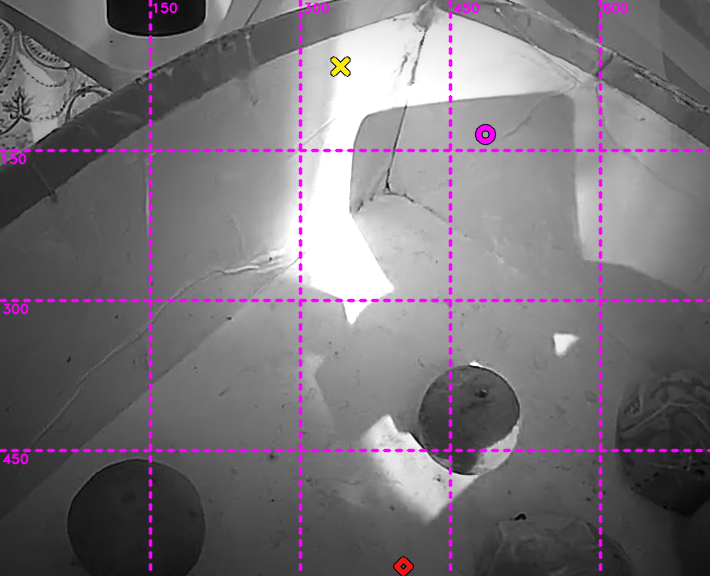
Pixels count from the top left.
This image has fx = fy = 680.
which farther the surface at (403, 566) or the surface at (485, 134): the surface at (485, 134)
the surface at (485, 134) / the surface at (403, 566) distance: 19 cm
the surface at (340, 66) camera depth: 24 cm
